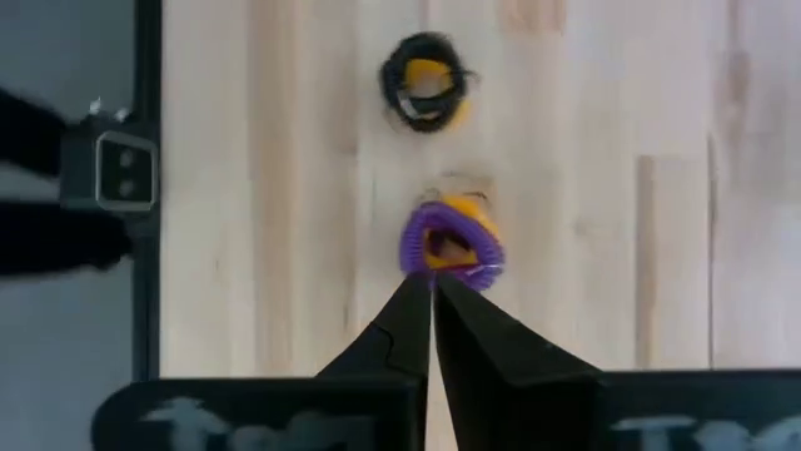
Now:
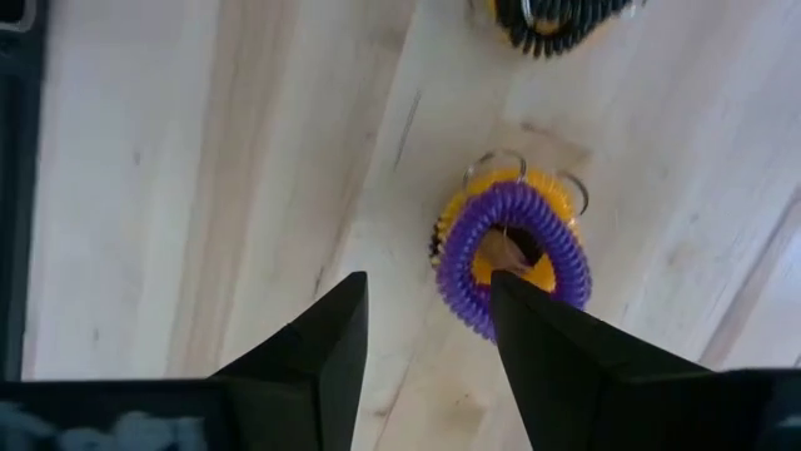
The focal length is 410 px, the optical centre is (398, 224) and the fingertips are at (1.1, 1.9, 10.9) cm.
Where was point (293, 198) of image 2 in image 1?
[316, 264]
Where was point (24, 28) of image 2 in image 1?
[152, 205]
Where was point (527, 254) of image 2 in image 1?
[464, 247]
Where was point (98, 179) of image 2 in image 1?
[195, 283]
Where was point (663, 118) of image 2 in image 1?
[530, 144]
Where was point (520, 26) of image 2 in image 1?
[416, 121]
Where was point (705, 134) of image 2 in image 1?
[560, 146]
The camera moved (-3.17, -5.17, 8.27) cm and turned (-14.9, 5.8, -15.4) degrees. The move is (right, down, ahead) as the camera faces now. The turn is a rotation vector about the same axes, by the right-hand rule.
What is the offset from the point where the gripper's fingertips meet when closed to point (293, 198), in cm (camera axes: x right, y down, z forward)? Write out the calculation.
Match in image 1: (316, 264)
Lens distortion: small
Without the rotation = (316, 264) rotated by (14.9, -5.8, 15.4) degrees = (277, 127)
Disparity in y = 127 - 198 = -71 px
Pixels from centre = 127 - 224 = -97 px
Depth = (focal length * move down - pixels from centre * move ahead) / disparity = (410 * (-5.17) - (-97) * 8.27) / (-71) = (-2119.7 - (-802.19)) / (-71) = -1317.51 / (-71) = 18.6 cm
Right of the camera = (x - centre x) * depth / focal length = (293 - 398) * 18.6 / 410 = -4.8 cm
Down from the camera = (y - centre y) * depth / focal length = (198 - 224) * 18.6 / 410 = -1.2 cm
Offset = (right, down, depth) - fingertips = (-4.8, -1.2, 18.6) - (1.1, 1.9, 10.9) = (-5.9, -3.1, 7.7) cm
Between the fingers? no
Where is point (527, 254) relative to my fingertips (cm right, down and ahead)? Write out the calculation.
Match in image 1: (464, 247)
Lens distortion: small
Without the rotation = (464, 247) rotated by (14.9, -5.8, 15.4) degrees = (429, 152)
Disparity in y = 152 - 254 = -102 px
Pixels from centre = 152 - 224 = -72 px
Depth = (focal length * move down - pixels from centre * move ahead) / disparity = (410 * (-5.17) - (-72) * 8.27) / (-102) = (-2119.7 - (-595.44)) / (-102) = -1524.26 / (-102) = 14.9 cm
Right of the camera = (x - centre x) * depth / focal length = (527 - 398) * 14.9 / 410 = 4.7 cm
Down from the camera = (y - centre y) * depth / focal length = (254 - 224) * 14.9 / 410 = 1.1 cm
Offset = (right, down, depth) - fingertips = (4.7, 1.1, 14.9) - (1.1, 1.9, 10.9) = (3.6, -0.8, 4.0) cm
Between the fingers? no
